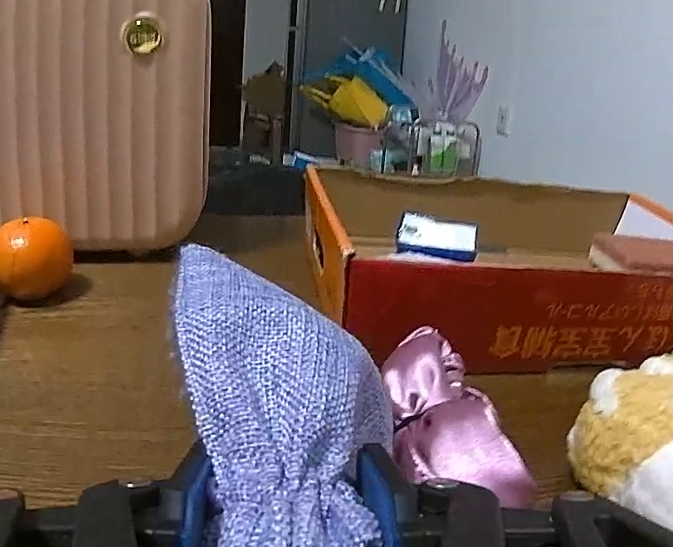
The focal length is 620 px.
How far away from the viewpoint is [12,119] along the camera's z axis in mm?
403

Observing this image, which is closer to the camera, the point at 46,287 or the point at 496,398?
the point at 496,398

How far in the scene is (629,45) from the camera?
4.062 feet

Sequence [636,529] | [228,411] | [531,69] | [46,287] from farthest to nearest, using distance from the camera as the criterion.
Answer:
[531,69], [46,287], [228,411], [636,529]

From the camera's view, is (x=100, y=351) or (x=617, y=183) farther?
(x=617, y=183)

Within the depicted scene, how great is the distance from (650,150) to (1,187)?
1.226 m

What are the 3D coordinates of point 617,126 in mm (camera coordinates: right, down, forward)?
(656, -344, 1314)

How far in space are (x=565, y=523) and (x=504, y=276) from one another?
246mm

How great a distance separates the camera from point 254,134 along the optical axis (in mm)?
4453

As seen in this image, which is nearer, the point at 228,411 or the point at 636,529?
the point at 636,529

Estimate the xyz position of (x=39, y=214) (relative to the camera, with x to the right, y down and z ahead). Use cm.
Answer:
(-22.6, -4.7, 43.5)

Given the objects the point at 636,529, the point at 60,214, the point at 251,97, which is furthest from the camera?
the point at 251,97

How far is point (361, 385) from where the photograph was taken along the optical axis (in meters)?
0.151

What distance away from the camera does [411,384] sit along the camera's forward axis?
25.1 cm

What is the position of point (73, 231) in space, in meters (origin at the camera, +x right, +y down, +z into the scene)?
(-0.201, -0.033, 0.446)

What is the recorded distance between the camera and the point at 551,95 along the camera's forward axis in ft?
5.279

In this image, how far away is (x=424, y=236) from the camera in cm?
40.4

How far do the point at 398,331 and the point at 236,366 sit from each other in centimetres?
19.8

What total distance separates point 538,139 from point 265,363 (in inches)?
67.15

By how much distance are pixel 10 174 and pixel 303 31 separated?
263.6 cm

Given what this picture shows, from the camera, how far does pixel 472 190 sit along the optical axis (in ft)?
1.784

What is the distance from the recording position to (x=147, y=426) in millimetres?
281

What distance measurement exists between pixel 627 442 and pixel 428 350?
9.4 centimetres
